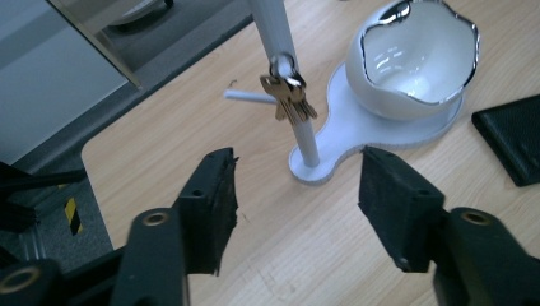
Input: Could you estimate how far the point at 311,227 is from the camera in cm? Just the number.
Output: 32.2
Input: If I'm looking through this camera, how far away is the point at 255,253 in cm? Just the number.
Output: 32.5
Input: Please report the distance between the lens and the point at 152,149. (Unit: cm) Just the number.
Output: 43.7
